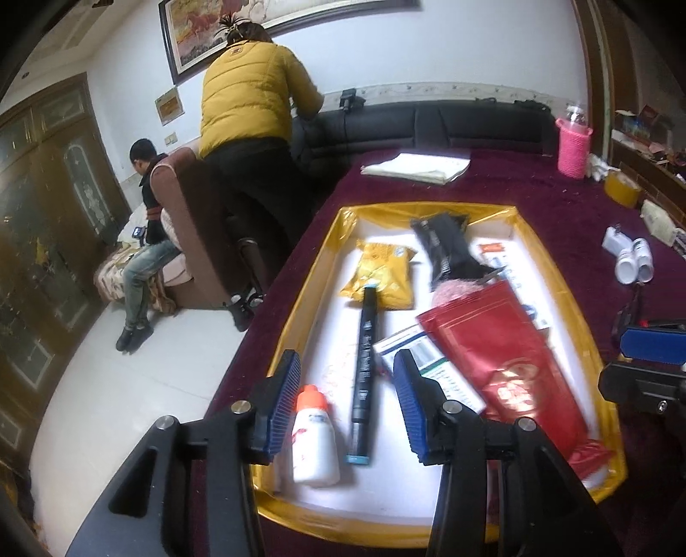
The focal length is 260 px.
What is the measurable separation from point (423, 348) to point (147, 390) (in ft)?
4.877

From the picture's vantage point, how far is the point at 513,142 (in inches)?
43.96

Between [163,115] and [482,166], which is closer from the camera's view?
[482,166]

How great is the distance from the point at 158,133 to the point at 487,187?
2.590 meters

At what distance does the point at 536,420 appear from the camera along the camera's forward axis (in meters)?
0.107

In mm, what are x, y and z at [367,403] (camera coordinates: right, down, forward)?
(15, 73, 157)

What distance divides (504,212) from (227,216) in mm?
1269

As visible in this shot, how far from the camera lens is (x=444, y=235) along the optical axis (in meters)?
0.239

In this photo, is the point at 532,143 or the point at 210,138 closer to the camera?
the point at 210,138

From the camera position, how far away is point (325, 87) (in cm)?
133.5

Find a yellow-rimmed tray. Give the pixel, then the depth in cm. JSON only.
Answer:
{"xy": [307, 300], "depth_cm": 21.5}

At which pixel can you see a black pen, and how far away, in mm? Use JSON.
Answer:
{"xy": [365, 364], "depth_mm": 171}

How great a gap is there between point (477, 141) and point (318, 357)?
1531 millimetres

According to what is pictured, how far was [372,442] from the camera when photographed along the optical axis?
5.81 inches

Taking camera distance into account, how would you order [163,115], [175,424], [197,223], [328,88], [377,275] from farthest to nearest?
[163,115]
[328,88]
[197,223]
[377,275]
[175,424]

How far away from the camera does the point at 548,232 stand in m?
0.281

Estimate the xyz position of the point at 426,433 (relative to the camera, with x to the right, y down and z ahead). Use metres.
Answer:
(0.025, 0.043, 0.068)

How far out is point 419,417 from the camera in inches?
2.90

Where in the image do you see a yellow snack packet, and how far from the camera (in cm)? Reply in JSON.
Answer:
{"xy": [380, 274], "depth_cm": 23.5}

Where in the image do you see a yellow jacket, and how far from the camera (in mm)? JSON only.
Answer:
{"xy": [253, 86], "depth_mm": 645}

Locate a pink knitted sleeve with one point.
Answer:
[573, 148]

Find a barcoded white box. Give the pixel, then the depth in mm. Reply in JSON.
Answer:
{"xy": [425, 356], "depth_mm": 153}

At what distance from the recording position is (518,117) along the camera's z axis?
1.038 meters
